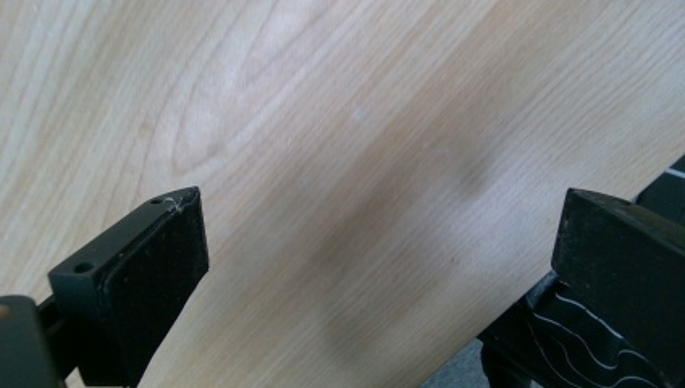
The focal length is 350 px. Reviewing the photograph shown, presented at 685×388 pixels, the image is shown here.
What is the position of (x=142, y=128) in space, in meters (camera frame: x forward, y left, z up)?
(0.124, 0.071, 0.023)

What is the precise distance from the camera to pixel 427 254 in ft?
0.431

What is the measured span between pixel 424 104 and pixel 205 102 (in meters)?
0.074

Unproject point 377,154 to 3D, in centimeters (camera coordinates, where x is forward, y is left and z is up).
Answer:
(12.2, -1.2, 1.4)

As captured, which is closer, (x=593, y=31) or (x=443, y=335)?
(x=593, y=31)

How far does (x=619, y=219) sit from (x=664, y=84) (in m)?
0.074

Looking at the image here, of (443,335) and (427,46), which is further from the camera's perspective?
(443,335)

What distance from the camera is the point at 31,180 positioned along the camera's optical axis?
0.132 m

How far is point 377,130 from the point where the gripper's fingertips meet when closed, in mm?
25

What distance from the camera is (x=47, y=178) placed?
5.18 inches

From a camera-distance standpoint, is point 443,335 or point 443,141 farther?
point 443,335

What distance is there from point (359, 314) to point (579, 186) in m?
0.093

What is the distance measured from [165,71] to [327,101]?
56 millimetres

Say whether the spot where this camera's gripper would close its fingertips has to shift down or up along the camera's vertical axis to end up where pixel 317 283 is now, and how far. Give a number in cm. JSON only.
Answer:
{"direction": "down", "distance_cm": 3.3}

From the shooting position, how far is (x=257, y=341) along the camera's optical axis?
14.7 centimetres

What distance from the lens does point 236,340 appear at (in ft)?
0.484

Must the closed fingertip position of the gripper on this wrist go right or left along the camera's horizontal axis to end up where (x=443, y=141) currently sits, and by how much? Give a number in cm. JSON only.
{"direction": "right", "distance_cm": 2.5}

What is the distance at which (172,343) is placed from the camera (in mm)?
150

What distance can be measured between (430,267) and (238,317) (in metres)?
0.081

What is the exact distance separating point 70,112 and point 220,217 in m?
0.064

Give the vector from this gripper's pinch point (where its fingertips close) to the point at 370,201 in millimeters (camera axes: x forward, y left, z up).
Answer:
(15, 0, -1)

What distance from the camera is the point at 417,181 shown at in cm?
12.4

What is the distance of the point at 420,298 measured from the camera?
136mm

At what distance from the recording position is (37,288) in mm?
146

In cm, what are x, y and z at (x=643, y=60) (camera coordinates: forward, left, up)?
(11.0, -9.5, 4.2)
